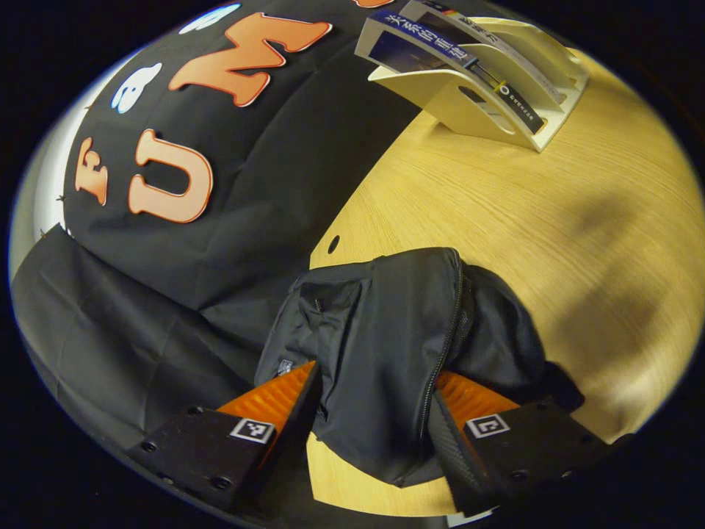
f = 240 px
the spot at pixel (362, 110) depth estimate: 500 millimetres
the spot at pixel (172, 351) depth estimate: 619 millimetres
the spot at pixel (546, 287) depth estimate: 145 millimetres
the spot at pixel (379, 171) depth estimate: 570 millimetres
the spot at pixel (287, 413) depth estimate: 80 millimetres
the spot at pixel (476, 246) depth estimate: 231 millimetres
